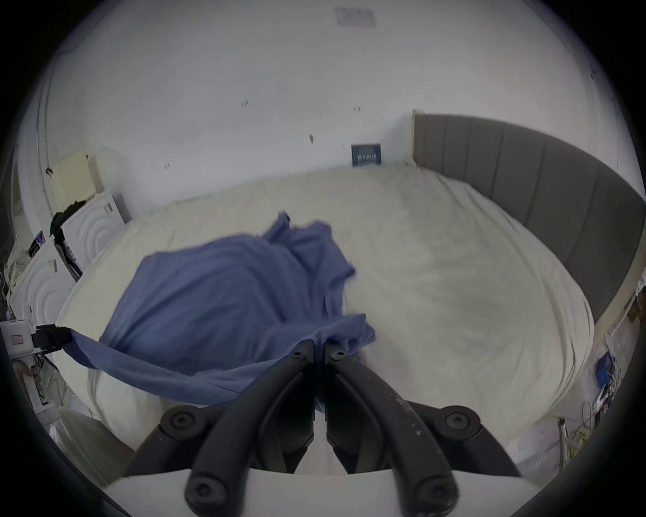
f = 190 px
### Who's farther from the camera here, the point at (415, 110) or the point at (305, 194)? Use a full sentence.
Of the point at (415, 110) and the point at (305, 194), the one sitting further away is the point at (415, 110).

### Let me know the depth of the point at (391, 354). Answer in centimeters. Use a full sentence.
From the look of it, the point at (391, 354) is 21.8 cm from the camera.

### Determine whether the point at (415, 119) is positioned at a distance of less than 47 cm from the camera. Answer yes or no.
No

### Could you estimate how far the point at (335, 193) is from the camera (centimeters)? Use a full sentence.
Measured from the camera, the point at (335, 193) is 62.9 cm away.

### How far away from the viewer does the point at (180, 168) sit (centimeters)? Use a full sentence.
From the lens, the point at (180, 168) is about 93.5 cm away.

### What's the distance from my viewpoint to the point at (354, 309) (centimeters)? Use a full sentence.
The point at (354, 309) sits 28.0 cm from the camera.

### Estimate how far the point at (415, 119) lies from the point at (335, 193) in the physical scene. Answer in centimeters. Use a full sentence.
The straight-line distance between the point at (335, 193) and the point at (415, 119) is 74.0 cm.

